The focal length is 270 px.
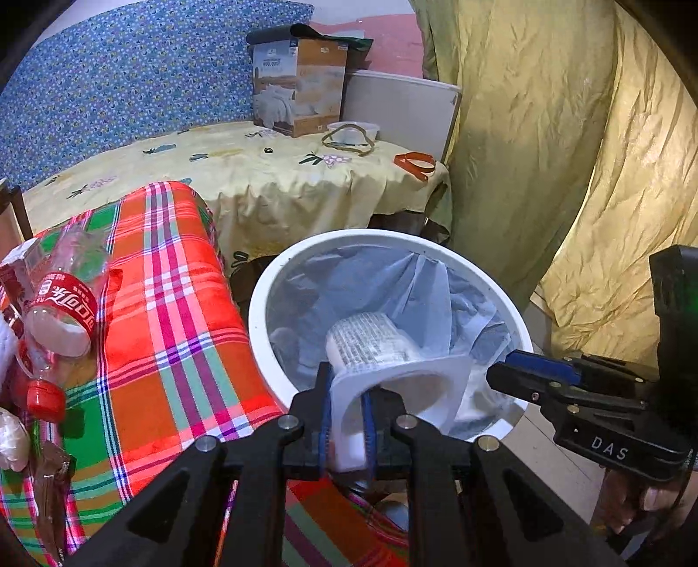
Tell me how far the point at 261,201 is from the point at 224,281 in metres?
0.40

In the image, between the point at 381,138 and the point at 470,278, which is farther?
the point at 381,138

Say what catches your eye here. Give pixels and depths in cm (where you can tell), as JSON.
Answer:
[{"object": "lined white bin", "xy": [279, 279], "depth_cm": 21.9}, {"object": "cola bottle", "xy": [60, 305]}, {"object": "plaid cloth", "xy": [174, 327], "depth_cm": 16.2}, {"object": "white plastic cup", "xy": [384, 362]}]

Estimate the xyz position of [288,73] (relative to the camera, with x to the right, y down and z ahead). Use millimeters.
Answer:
(-245, -982, 834)

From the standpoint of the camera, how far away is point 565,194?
1.945 feet

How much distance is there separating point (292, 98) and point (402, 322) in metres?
1.13

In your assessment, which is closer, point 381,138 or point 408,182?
point 408,182

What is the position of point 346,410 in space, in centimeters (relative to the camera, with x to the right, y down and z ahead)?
(0.0, 4.1, 9.6)

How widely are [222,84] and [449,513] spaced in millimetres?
1612

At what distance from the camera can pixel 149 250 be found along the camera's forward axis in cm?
21.7

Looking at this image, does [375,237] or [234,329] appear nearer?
[234,329]

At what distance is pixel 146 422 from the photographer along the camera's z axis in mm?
112

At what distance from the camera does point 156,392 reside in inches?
4.99

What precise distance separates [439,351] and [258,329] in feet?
0.76

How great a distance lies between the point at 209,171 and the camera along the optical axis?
1.916ft

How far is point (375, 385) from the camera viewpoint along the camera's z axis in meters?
0.10

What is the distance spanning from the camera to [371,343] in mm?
119

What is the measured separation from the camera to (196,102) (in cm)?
92.4
